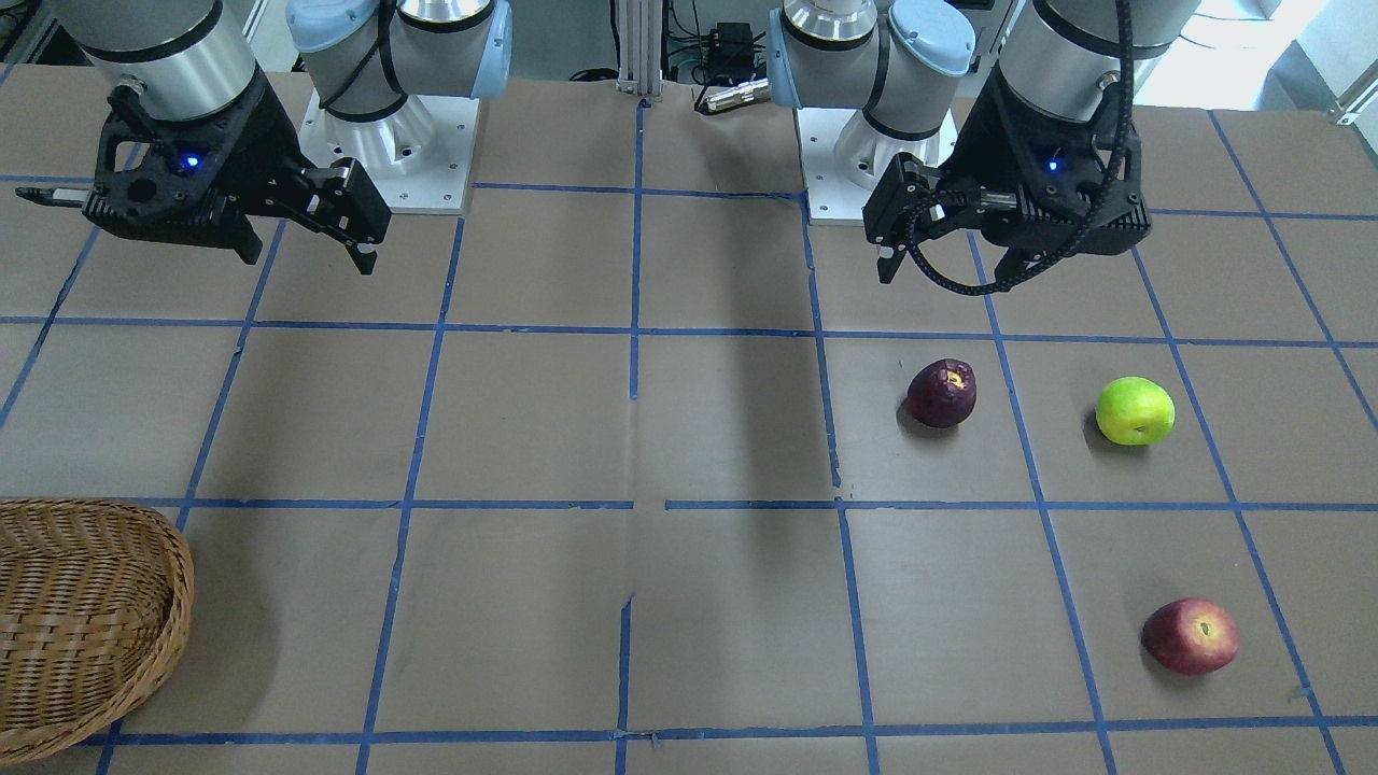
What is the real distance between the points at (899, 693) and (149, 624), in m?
0.755
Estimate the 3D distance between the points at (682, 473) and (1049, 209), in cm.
55.4
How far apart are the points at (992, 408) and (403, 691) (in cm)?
74.4
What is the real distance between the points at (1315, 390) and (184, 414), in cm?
141.1
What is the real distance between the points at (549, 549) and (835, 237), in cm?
58.5
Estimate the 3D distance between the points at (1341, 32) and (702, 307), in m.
2.597
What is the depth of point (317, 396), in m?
0.903
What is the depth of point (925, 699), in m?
0.766
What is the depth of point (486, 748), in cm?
72.1
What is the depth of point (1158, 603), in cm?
82.1
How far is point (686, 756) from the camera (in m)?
0.724
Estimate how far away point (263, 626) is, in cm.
77.1
